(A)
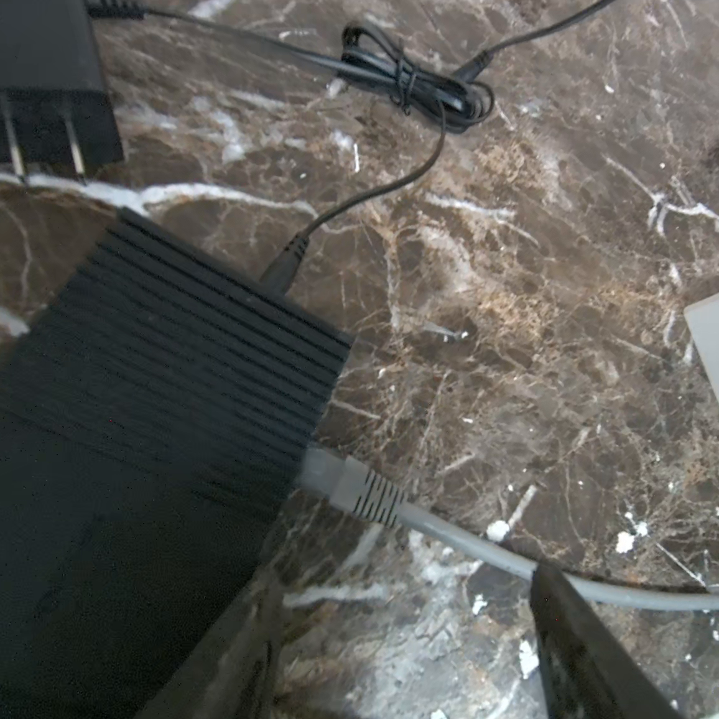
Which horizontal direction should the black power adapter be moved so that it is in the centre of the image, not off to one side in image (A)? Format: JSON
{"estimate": "right"}
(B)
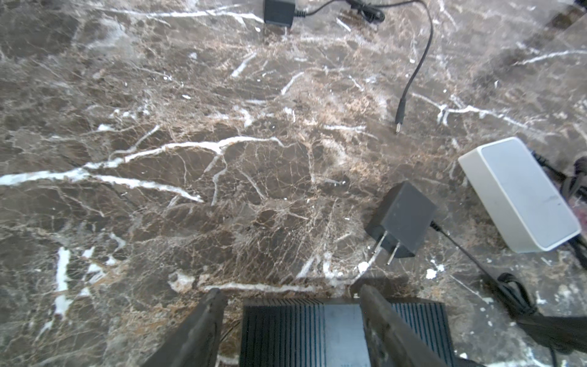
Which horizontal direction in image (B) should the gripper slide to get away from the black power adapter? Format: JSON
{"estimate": "left"}
